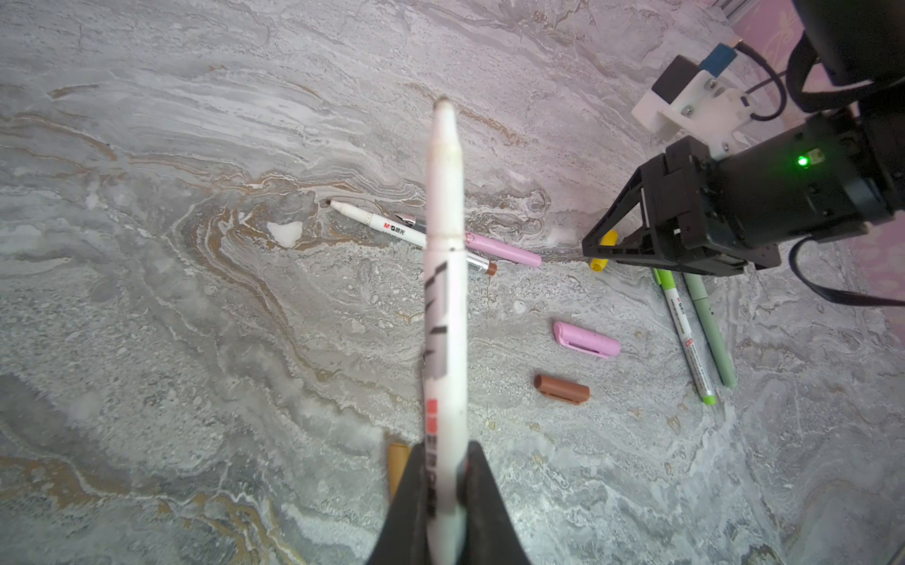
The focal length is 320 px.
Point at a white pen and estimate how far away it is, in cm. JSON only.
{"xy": [443, 245], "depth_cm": 7.0}
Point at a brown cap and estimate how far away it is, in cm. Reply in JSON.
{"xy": [561, 389], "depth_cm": 23.5}
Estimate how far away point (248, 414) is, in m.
0.178
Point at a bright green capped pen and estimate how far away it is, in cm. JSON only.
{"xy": [686, 337], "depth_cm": 29.3}
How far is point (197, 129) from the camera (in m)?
0.213
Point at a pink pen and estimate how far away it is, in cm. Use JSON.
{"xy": [505, 250], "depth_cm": 25.4}
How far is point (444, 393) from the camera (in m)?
0.072
